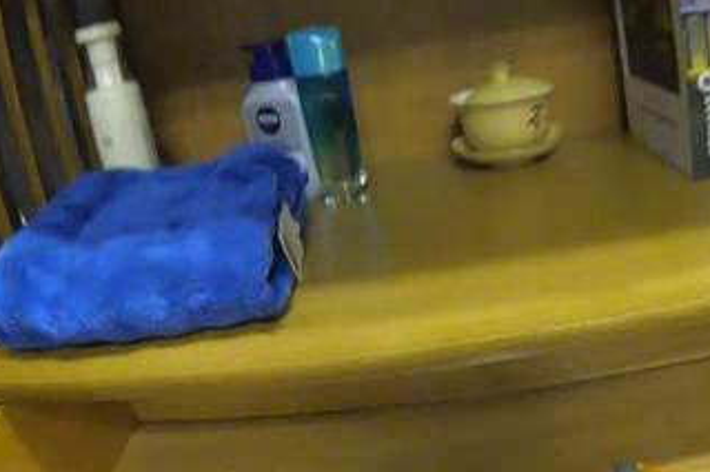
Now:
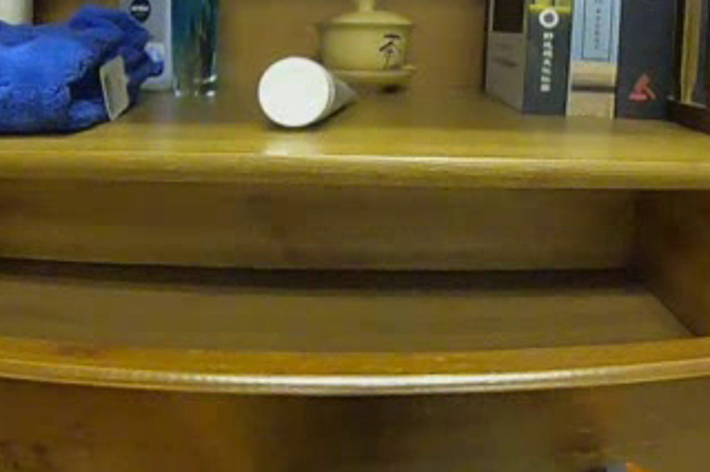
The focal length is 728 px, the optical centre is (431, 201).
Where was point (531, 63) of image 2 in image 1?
[695, 127]
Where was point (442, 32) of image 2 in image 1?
[576, 81]
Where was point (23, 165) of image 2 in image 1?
[250, 378]
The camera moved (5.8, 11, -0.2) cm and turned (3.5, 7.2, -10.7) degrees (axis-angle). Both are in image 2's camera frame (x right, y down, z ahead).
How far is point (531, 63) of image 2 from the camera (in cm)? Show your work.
Match in image 1: (695, 127)
Lens distortion: too large to triangulate
Depth by eye ≈ 48.1 cm
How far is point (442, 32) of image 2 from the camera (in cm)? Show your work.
Match in image 1: (576, 81)
Lens distortion: too large to triangulate
Depth by eye ≈ 66.2 cm
